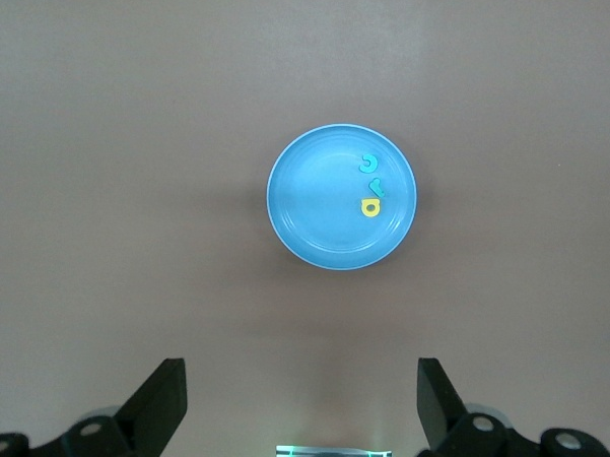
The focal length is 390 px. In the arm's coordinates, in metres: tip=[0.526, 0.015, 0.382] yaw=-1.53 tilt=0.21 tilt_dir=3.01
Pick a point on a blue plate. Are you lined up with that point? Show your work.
Blue plate: at (341, 192)
Going straight down, the gripper lands at: (329, 180)
Error right in the picture ≈ 0.015 m
Error up in the picture ≈ -0.017 m
Picture right, in the arm's axes = (cos(yaw), sin(yaw)) = (cos(-1.53), sin(-1.53)) = (0.041, -0.999)
Picture up, in the arm's axes = (-sin(yaw), cos(yaw)) = (0.999, 0.041)
Move = error right * picture right + error up * picture up = 0.015 * (0.041, -0.999) + (-0.017) * (0.999, 0.041) = (-0.016, -0.016) m
Target = tip + move = (0.526, 0.015) + (-0.016, -0.016) = (0.510, -0.001) m
Length of the move = sqrt((-0.016)^2 + (-0.016)^2) = 0.023 m
Lined up (within 0.02 m)? 0.023 >= 0.02, so no
